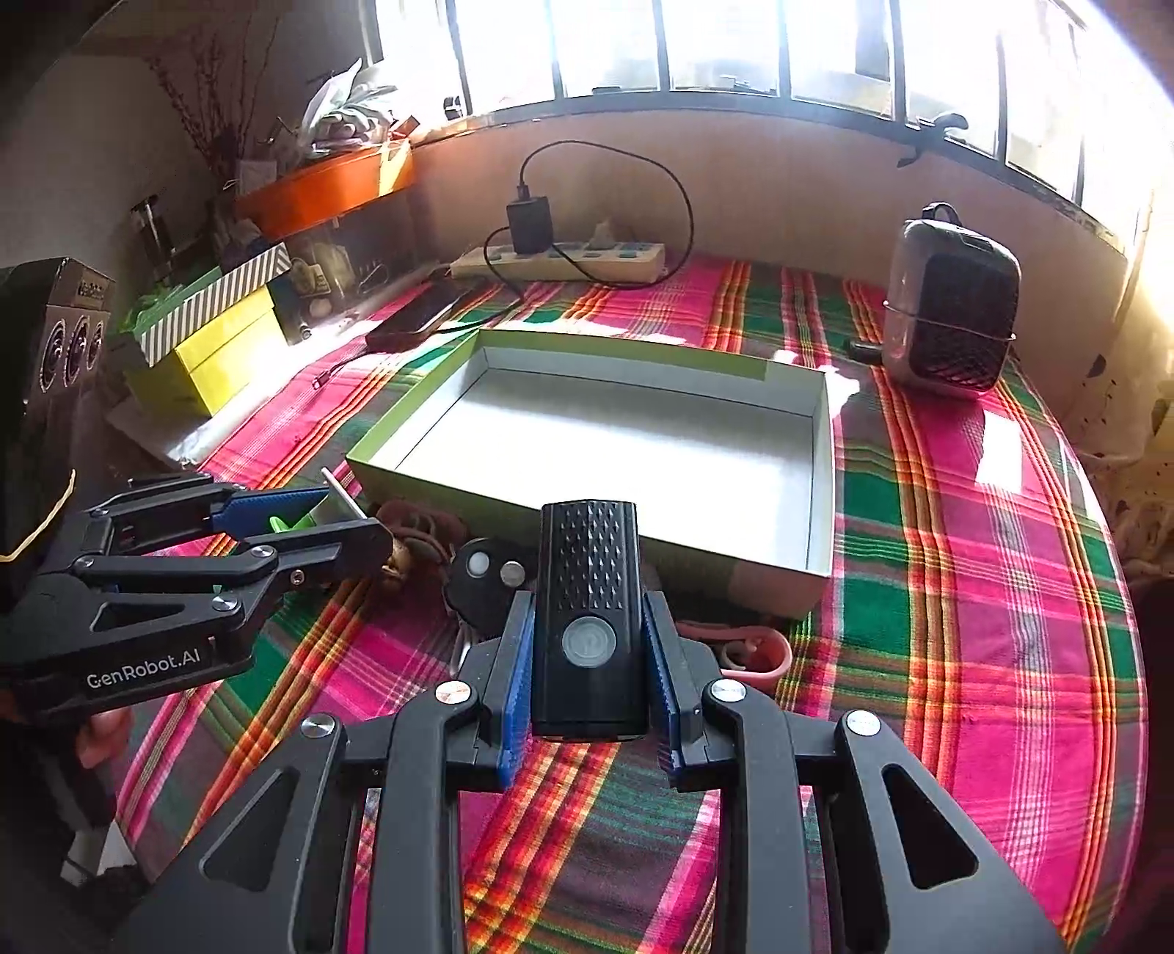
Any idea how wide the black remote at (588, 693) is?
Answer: ~1.0 in
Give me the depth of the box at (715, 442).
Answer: ~9.9 in
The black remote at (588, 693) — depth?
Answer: ~3.8 in
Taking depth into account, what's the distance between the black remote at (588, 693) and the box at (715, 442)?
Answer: ~7.4 in
